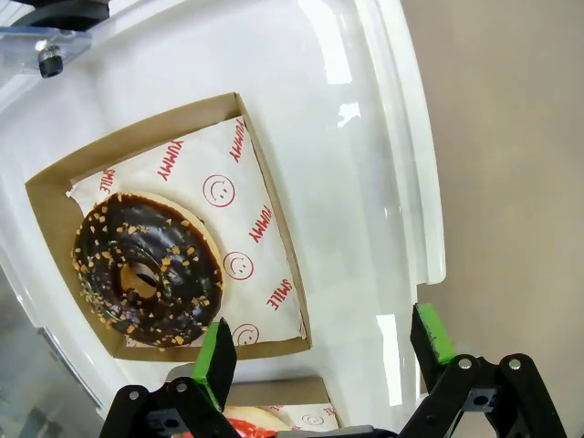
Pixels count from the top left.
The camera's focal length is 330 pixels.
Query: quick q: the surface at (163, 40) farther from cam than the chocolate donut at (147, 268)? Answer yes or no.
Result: no
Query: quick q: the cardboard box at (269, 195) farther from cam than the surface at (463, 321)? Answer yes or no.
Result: no
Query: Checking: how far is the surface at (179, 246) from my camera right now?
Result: around 15.4 centimetres
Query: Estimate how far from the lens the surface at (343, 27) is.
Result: around 13.0 centimetres
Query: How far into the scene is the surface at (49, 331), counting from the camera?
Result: around 21.7 centimetres
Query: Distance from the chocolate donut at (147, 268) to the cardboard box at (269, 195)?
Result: around 7.9 centimetres
